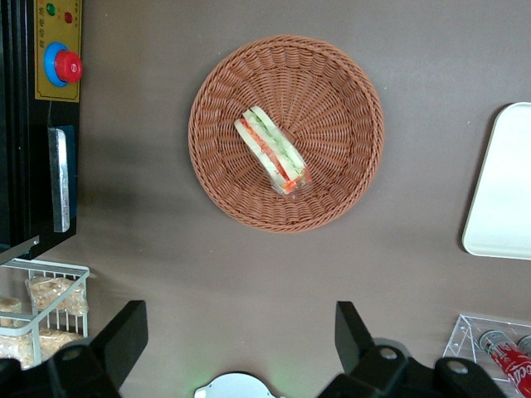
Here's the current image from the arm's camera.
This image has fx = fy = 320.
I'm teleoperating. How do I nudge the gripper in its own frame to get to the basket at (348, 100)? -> right by 13.9 cm, up by 15.3 cm, forward by 36.0 cm
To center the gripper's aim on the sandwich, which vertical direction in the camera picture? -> up
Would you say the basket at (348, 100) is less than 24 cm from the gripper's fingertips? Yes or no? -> no
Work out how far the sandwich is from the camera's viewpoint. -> 44.8 cm
